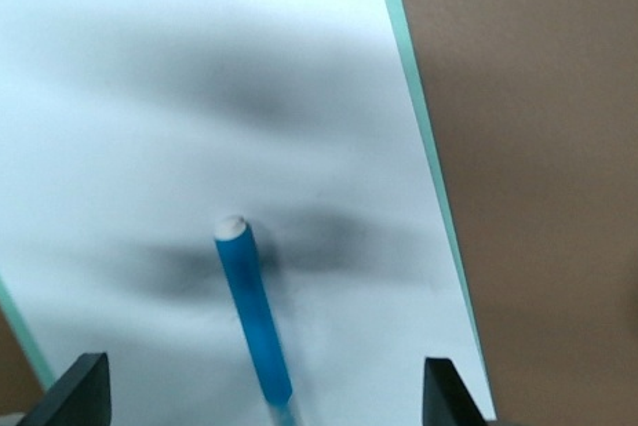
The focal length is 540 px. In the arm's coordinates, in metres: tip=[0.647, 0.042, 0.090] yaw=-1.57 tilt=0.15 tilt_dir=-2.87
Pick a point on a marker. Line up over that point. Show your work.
Marker: at (234, 236)
Where the gripper would land: (273, 250)
Error right in the picture ~ -0.017 m
Error up in the picture ~ 0.012 m
Picture right, in the arm's axes = (cos(yaw), sin(yaw)) = (cos(-1.57), sin(-1.57)) = (0.001, -1.000)
Picture up, in the arm's axes = (-sin(yaw), cos(yaw)) = (1.000, 0.001)
Move = error right * picture right + error up * picture up = -0.017 * (0.001, -1.000) + 0.012 * (1.000, 0.001) = (0.012, 0.017) m
Goal = tip + move = (0.647, 0.042) + (0.012, 0.017) = (0.659, 0.059) m
Distance to move = sqrt(0.012**2 + 0.017**2) = 0.021 m
Lined up before moving (within 0.02 m)? 0.021 >= 0.02, so no
